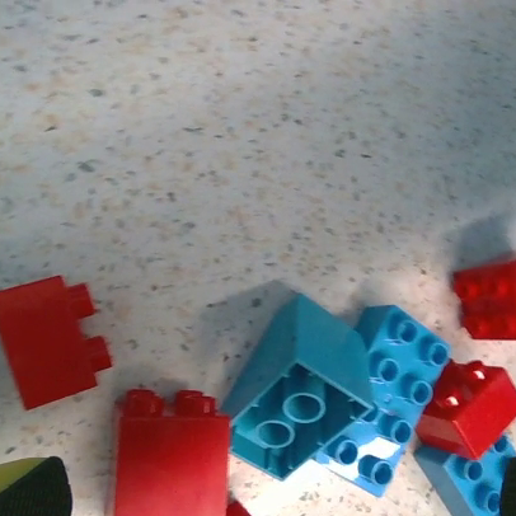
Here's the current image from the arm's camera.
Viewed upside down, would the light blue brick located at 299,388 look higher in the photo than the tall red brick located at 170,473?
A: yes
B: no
B
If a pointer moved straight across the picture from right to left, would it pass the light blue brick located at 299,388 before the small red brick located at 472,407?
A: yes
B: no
B
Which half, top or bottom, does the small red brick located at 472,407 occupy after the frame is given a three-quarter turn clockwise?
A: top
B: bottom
A
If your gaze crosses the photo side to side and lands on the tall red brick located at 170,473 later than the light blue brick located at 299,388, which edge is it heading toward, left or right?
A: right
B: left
B
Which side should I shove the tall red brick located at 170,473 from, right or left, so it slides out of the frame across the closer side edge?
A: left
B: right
B
